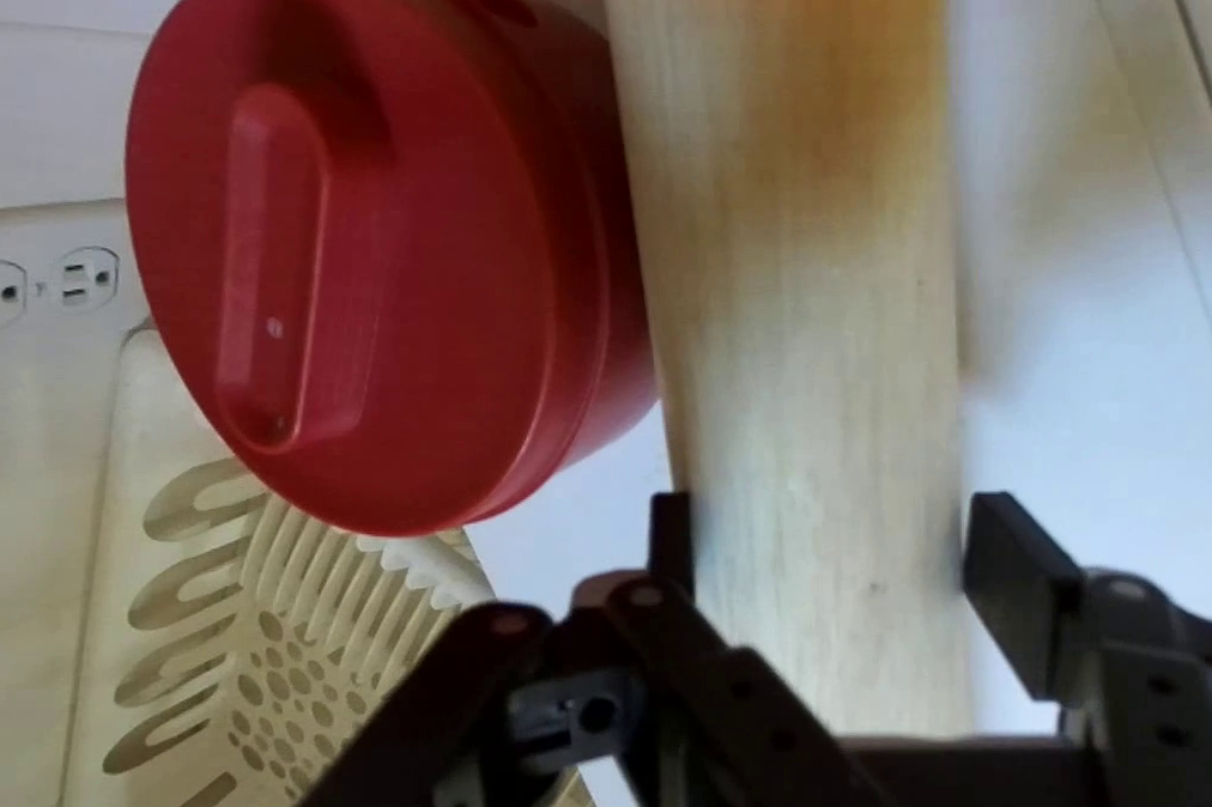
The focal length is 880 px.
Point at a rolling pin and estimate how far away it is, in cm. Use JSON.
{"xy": [782, 93], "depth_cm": 14.0}
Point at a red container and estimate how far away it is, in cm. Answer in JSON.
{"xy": [377, 193], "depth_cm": 16.2}
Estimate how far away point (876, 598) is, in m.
0.165
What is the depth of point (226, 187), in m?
0.180
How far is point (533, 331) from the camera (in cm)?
16.2
